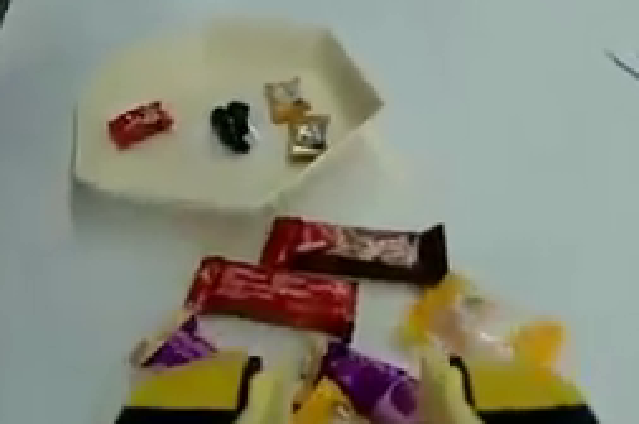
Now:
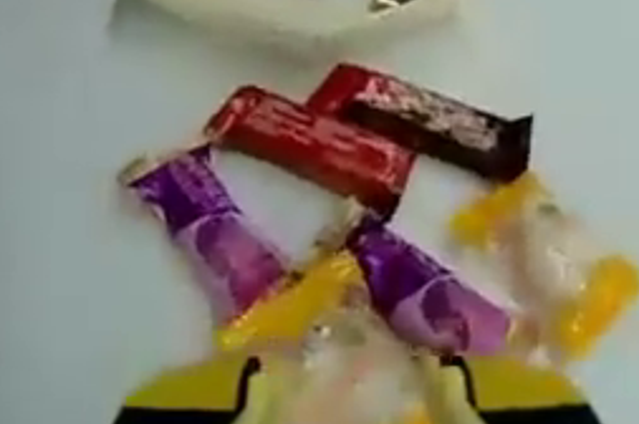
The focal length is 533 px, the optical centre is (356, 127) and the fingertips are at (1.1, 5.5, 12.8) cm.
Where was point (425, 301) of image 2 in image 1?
[394, 398]
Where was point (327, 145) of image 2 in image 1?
[286, 295]
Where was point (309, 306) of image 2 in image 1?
out of view
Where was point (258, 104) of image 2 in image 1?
[223, 273]
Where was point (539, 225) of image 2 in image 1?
[468, 316]
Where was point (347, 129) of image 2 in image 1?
[298, 278]
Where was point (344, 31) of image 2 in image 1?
[276, 197]
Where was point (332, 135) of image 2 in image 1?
[287, 285]
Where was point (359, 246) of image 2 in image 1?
[333, 369]
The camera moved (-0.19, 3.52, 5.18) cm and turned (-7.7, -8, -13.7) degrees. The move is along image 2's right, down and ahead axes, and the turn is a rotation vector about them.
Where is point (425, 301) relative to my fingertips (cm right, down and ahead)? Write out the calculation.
Same point in image 1: (394, 398)
Lens distortion: too large to triangulate
Estimated depth: about 15.8 cm
Right of the camera: about 2.1 cm
Down from the camera: about 5.4 cm
Offset = (right, down, depth) - fingertips = (2.1, 5.4, 15.8) - (1.1, 5.5, 12.8) = (1.0, -0.1, 3.0) cm
Is that point where the fingertips would close? no
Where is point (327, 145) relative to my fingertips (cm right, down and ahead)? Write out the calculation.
Same point in image 1: (286, 295)
Lens distortion: too large to triangulate
Estimated depth: about 20.8 cm
Right of the camera = (x - centre x) * depth / focal length = (327 - 356) * 20.8 / 533 = -1.1 cm
Down from the camera = (y - centre y) * depth / focal length = (145 - 127) * 20.8 / 533 = 0.7 cm
Offset = (right, down, depth) - fingertips = (-1.1, 0.7, 20.8) - (1.1, 5.5, 12.8) = (-2.2, -4.8, 8.0) cm
Is that point where the fingertips would close? no
